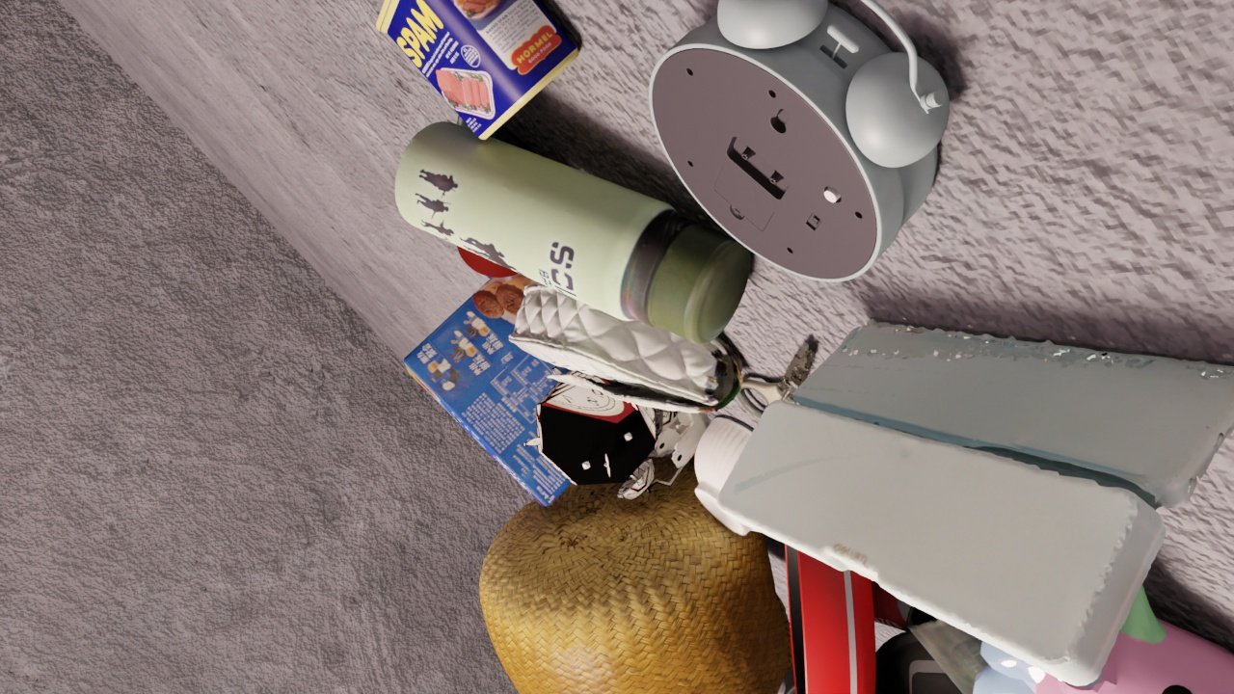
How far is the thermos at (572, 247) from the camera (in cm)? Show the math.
Edges: (400, 165), (740, 301)
Real size across the line of sight ≈ 23.2 cm
Apparent size = √((740 − 400)² + (301 − 165)²) = 366 px
Focal length ≈ 880 px
Depth = focal length × real size / apparent size = 880 × 23.2 / 366 = 55.8 cm
